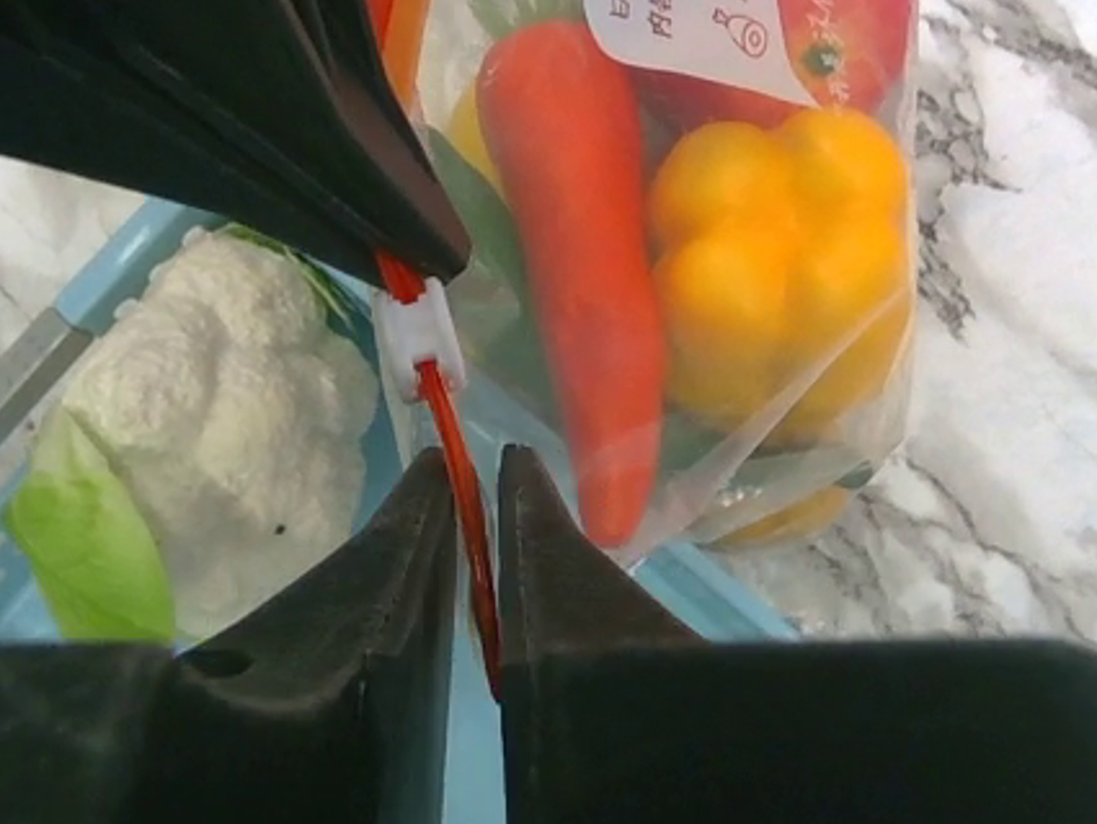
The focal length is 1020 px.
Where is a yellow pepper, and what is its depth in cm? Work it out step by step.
Position in the image: (778, 226)
Edges: (771, 129), (803, 440)
Span in the image = sqrt((803 - 771)**2 + (440 - 129)**2) = 313 px
Real span ~ 7.1 cm
Distance from the camera = focal length * real span / span in the image = 1020 * 7.1 / 313 = 23.1 cm
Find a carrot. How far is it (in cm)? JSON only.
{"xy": [558, 200], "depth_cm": 19.8}
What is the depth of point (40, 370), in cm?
28.9
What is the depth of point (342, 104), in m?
0.118
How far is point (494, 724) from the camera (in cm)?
4.2
